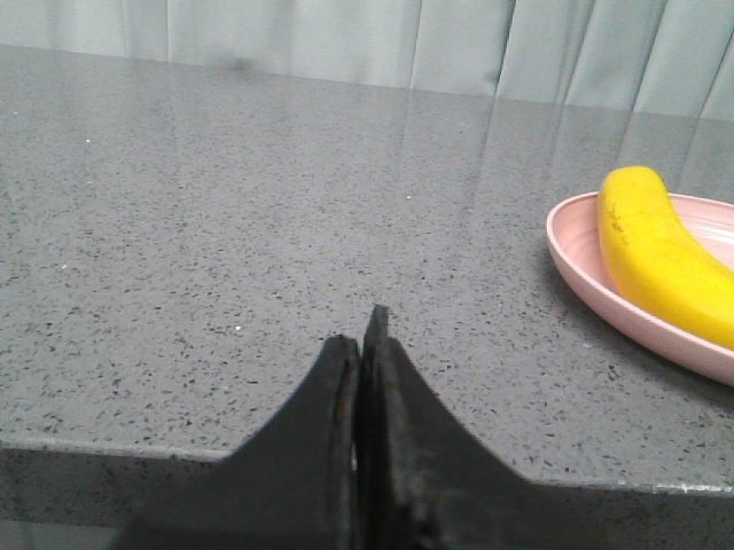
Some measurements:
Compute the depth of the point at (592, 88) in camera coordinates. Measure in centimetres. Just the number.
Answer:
76.1
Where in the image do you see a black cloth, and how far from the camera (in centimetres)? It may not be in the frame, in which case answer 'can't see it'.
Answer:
can't see it
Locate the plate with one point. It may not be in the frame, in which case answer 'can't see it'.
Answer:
(596, 293)
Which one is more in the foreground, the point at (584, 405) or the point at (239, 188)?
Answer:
point at (584, 405)
